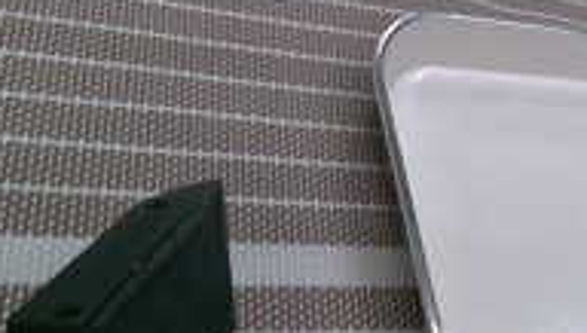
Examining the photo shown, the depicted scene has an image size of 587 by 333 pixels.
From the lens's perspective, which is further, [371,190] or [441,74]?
[441,74]

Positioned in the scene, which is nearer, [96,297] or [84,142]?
[96,297]

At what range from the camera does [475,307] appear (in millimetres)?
172

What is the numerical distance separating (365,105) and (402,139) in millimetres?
15

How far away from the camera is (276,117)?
191 millimetres

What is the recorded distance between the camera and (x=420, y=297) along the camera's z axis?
0.17 meters

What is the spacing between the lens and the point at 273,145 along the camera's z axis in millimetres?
185

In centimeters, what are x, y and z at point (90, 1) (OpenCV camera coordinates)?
(-5.4, -4.5, 19.8)

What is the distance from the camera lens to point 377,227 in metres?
0.18

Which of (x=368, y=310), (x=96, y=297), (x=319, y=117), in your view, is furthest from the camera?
(x=319, y=117)

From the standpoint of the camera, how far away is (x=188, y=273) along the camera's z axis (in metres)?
0.08

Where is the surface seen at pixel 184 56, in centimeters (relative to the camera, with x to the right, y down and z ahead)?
(-2.9, -3.0, 19.5)

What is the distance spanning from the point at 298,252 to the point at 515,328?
62mm

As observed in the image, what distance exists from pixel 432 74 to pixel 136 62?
8.8 centimetres

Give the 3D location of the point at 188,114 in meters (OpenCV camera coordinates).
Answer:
(-0.026, -0.014, 0.185)

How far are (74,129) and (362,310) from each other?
0.271ft

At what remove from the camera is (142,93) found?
0.18 meters

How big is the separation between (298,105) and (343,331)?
0.07 metres

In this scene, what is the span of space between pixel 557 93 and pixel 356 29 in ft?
0.24

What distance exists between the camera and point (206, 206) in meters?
0.09

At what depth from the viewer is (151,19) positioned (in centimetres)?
19.9

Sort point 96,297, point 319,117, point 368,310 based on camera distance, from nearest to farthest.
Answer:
1. point 96,297
2. point 368,310
3. point 319,117
